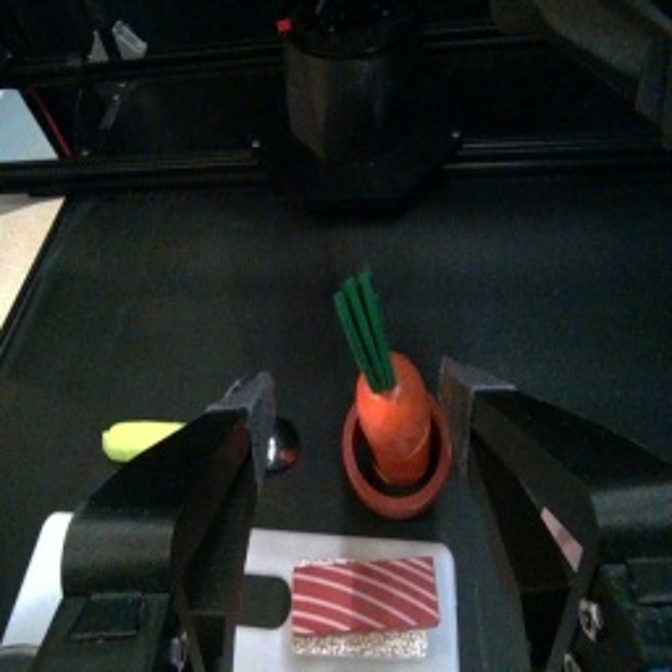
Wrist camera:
> Estimate the distance that separates the carrot located at (x=395, y=416) and the white cutting board located at (x=266, y=644). Roughly is fine. Answer in a sentence.
The real-world distance between the carrot located at (x=395, y=416) and the white cutting board located at (x=266, y=644) is approximately 13 centimetres.
> I want to know how far the white cutting board located at (x=266, y=644) is from the camera. Roughly is fine. Answer in a sentence.
Judging by eye, the white cutting board located at (x=266, y=644) is 23 centimetres from the camera.
> whats closer to the camera the spot at (x=523, y=584) or the carrot located at (x=395, y=416)
Answer in a sentence.
Of the spot at (x=523, y=584) and the carrot located at (x=395, y=416), the lower depth value goes to the spot at (x=523, y=584).
> What distance is the spot at (x=586, y=526) from the camera at? Roughly is fine. Answer in a sentence.
The z-distance from the camera to the spot at (x=586, y=526) is 7 centimetres.
